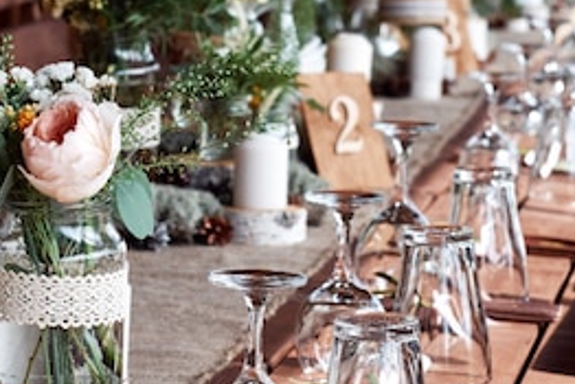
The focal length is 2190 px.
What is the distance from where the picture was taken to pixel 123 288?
184cm

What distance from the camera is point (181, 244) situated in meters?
2.82

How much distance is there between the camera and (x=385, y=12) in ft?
14.8

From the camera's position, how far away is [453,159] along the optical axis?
3650mm

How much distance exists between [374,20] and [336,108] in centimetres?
124

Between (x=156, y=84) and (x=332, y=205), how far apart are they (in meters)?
0.97

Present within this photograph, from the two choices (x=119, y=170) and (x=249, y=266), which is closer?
(x=119, y=170)

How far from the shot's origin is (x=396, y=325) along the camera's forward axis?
170cm

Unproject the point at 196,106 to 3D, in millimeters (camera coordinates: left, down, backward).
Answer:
(123, -115, -2956)

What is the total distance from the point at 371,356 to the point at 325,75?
166cm

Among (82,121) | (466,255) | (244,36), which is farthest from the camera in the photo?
(244,36)

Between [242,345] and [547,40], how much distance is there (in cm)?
265

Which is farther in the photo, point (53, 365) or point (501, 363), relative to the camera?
point (501, 363)

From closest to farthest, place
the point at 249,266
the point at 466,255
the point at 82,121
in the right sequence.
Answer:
1. the point at 82,121
2. the point at 466,255
3. the point at 249,266

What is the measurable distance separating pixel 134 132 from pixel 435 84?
8.11 feet

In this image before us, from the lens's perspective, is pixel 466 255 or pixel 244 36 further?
pixel 244 36

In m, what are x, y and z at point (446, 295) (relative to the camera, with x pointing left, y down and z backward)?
(-0.15, 0.10, -2.15)

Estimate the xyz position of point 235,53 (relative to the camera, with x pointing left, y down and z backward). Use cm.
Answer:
(7, -19, -296)

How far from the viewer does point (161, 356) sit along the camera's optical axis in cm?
223

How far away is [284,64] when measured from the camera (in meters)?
2.99

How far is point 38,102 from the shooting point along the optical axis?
1834 millimetres

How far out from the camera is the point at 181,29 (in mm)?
3222

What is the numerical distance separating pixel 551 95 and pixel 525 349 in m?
0.97
